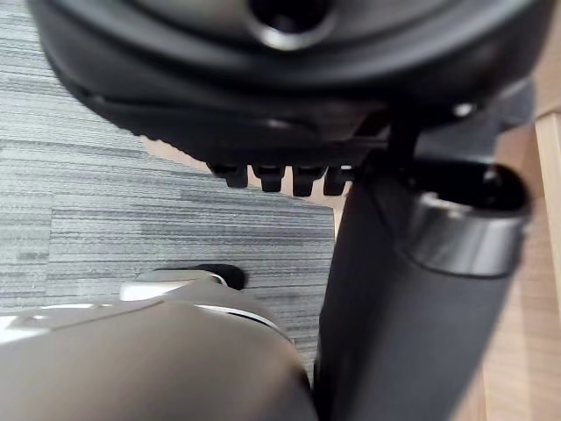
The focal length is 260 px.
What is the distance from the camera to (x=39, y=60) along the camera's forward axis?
0.53 metres

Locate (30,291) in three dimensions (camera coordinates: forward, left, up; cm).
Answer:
(48.6, 49.4, -13.0)

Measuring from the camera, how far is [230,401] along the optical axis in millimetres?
64

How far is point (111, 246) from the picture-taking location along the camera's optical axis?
53.5 cm

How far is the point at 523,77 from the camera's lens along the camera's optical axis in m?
0.04

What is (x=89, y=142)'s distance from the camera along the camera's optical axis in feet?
1.79

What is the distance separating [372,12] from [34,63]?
0.79 m

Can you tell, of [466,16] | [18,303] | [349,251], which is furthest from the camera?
[18,303]

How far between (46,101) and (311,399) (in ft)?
2.44

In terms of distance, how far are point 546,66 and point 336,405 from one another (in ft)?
0.81

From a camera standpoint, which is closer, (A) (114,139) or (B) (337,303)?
(B) (337,303)

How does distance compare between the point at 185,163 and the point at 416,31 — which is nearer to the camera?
the point at 416,31

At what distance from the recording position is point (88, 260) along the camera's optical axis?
1.709 feet

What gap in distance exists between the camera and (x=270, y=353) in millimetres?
88

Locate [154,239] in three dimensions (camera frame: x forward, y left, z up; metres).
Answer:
(0.557, 0.291, -0.033)

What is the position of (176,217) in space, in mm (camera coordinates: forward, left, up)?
(573, 251, 14)

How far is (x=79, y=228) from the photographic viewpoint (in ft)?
1.72

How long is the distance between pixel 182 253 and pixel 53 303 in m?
0.25

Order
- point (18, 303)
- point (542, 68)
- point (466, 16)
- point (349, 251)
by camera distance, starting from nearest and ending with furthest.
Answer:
1. point (466, 16)
2. point (349, 251)
3. point (542, 68)
4. point (18, 303)

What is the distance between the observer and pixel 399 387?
0.05 meters

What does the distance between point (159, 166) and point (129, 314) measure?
1.840 feet

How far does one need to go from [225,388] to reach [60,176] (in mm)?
654
